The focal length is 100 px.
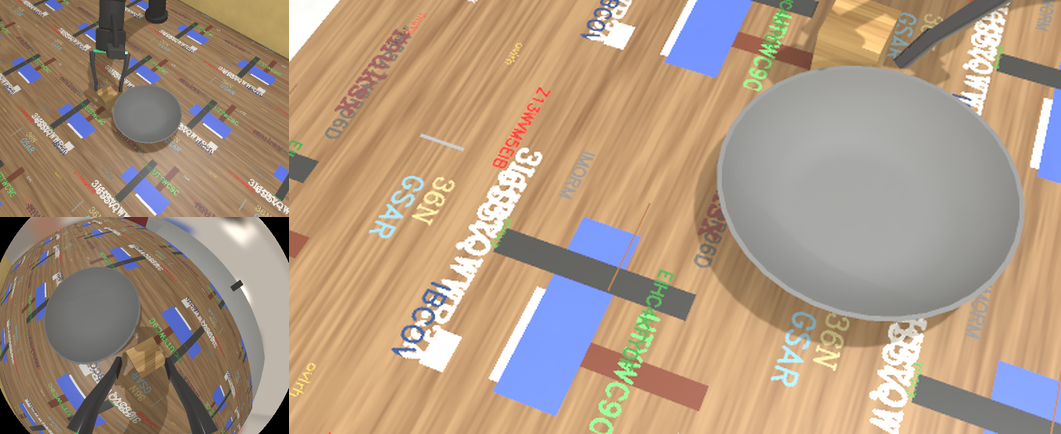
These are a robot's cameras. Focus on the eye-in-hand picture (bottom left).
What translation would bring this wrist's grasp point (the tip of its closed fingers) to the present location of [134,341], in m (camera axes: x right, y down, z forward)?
(-0.016, -0.021, 0.046)

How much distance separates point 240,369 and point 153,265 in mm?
496

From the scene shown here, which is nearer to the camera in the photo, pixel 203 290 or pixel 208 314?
pixel 208 314

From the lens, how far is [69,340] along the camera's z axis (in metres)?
0.136

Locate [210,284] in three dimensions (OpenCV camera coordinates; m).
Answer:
(0.254, -0.157, 0.292)

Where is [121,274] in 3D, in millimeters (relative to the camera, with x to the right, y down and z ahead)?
(-45, -98, 167)

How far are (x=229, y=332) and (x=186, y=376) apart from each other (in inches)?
9.23

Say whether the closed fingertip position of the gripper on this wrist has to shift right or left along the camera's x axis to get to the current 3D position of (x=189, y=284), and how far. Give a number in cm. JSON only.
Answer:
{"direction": "right", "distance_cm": 13.6}

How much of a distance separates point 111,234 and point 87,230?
18.3 centimetres

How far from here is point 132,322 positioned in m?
0.154

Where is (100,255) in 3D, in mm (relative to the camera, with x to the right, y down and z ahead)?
(-130, -207, 219)

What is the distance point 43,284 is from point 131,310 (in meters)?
0.288

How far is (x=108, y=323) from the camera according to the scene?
16.9 centimetres

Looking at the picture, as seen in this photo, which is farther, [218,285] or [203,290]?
[218,285]

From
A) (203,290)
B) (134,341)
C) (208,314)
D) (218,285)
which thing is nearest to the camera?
(134,341)

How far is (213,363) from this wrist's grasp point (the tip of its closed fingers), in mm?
203

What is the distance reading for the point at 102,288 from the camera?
7.17 inches

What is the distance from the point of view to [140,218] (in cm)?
75.5

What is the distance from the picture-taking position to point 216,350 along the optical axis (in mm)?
213

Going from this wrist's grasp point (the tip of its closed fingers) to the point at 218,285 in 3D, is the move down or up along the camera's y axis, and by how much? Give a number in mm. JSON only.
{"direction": "up", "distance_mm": 968}

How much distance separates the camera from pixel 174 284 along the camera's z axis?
23.9 cm

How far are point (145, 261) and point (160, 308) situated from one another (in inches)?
6.13

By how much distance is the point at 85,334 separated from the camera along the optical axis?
6.04 inches

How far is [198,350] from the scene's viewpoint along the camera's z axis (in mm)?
199

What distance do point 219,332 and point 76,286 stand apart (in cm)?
39.0

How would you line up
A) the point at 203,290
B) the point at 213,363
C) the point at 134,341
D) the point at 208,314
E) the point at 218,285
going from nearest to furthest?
1. the point at 134,341
2. the point at 213,363
3. the point at 208,314
4. the point at 203,290
5. the point at 218,285
